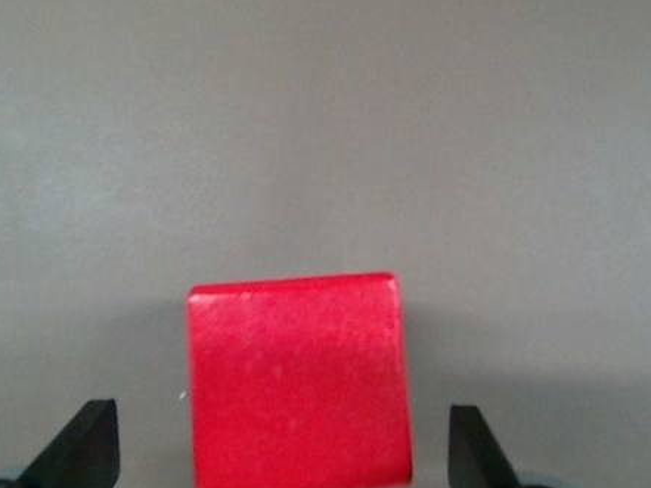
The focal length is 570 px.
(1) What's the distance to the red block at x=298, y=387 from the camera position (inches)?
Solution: It's 5.3 inches away.
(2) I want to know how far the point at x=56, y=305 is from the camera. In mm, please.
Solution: About 224 millimeters.
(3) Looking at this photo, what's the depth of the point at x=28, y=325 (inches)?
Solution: About 8.8 inches.
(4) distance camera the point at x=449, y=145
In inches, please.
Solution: I'd estimate 9.3 inches.
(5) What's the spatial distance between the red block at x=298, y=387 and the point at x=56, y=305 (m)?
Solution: 0.134 meters
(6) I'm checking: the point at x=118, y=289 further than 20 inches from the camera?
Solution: No.
